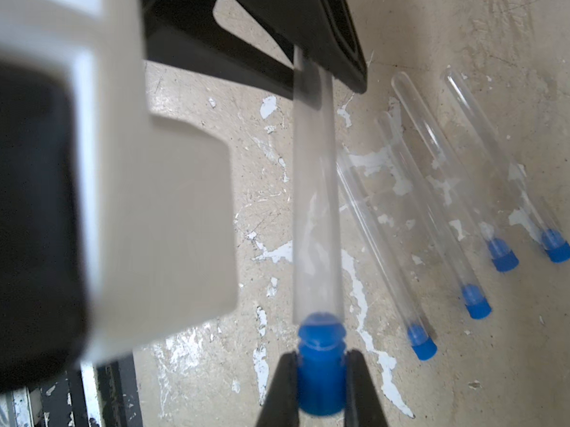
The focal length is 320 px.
A grasp on the blue ribbed stopper requires a jaw opening of about 1.3 cm.
The table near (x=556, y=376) has a depth from the camera of 25.2 cm.
Measured point to point, the blue ribbed stopper near (x=321, y=393) and the table are 26.5 cm apart.
